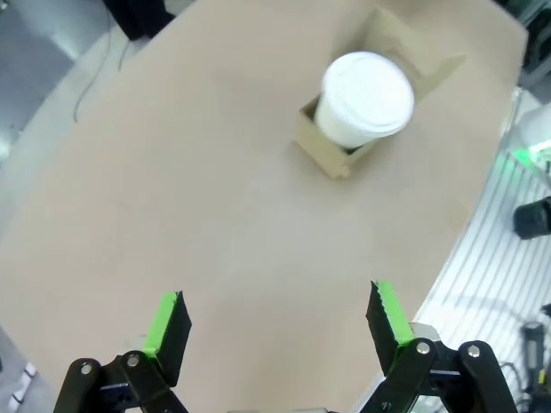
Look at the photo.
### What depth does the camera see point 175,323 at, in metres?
~0.125 m

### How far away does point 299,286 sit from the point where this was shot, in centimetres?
~41.9 cm

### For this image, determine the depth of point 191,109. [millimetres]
~472 mm

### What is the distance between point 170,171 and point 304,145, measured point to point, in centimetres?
~19.6 cm

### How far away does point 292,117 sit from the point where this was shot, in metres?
~0.472 m

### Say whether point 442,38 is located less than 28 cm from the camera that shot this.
No

